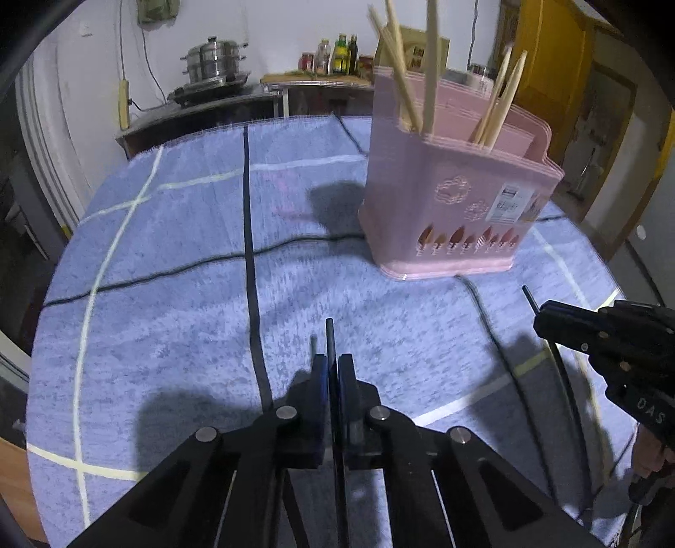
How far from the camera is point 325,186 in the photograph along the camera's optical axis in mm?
265

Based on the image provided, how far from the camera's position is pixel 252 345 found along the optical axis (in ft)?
0.495

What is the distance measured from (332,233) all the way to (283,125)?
11.67 inches

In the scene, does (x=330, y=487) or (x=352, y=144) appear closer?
(x=330, y=487)

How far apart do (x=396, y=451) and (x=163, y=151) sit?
503 mm

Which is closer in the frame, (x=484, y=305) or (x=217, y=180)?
(x=484, y=305)

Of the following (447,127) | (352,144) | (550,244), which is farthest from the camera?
(352,144)

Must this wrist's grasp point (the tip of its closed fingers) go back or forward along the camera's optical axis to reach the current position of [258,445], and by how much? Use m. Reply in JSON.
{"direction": "back", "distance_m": 0.065}

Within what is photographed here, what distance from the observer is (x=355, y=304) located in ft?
0.572

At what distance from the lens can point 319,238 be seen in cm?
21.1

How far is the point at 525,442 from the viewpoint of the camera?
0.118 metres

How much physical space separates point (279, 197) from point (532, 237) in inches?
11.87

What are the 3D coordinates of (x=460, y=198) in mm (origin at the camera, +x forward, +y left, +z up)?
(144, -81, 61)

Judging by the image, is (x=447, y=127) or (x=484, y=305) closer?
(x=447, y=127)

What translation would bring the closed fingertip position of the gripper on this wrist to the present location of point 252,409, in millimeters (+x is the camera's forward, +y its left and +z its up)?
(-2, 45, -29)

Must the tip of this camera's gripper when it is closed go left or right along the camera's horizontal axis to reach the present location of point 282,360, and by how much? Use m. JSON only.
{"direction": "left", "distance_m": 0.030}

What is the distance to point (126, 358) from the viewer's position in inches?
5.34

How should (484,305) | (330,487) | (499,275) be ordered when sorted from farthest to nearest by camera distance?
(499,275) → (484,305) → (330,487)

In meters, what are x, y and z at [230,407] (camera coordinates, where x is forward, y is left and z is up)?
(0.128, 0.059, -0.064)

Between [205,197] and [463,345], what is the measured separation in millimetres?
285

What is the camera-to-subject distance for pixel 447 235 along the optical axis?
0.171 m

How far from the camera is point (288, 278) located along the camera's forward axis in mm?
183

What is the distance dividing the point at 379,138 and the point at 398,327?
0.137 m

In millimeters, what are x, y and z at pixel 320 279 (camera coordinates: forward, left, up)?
(185, 10, 11)

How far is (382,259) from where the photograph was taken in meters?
0.197

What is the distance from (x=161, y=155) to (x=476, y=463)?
511 millimetres

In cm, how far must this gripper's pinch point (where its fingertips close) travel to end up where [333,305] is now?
5.0
